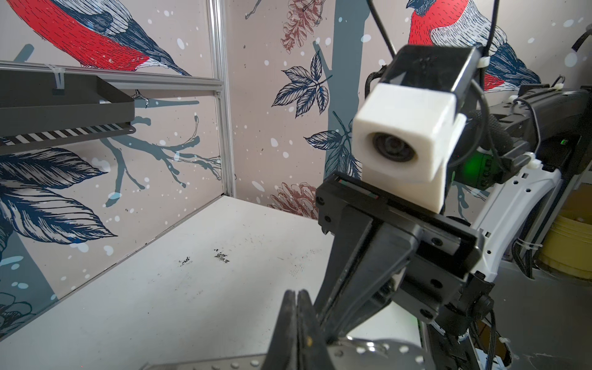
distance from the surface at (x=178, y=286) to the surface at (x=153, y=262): 12.0 cm
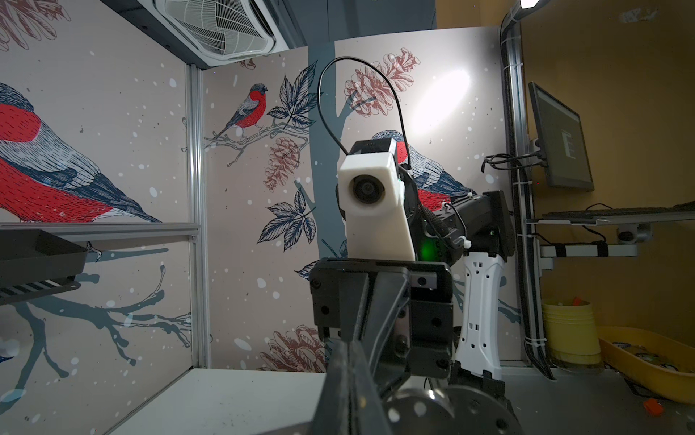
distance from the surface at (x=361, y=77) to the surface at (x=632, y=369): 97.9 cm
